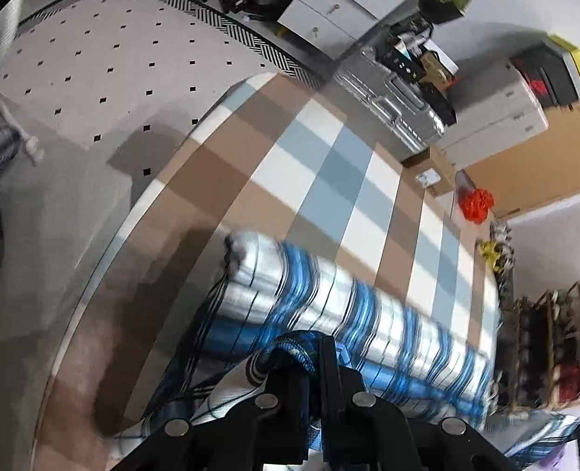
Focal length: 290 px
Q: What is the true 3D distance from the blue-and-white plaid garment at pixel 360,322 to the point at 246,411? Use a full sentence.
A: A string stretched from the blue-and-white plaid garment at pixel 360,322 to the point at 246,411 would measure 18.5 centimeters.
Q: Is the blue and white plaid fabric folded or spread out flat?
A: Folded
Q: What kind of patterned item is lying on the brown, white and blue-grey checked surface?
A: Fabric
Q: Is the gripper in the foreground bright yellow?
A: No, it's black.
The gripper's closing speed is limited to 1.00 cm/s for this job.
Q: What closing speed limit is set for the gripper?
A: 1.00 cm/s
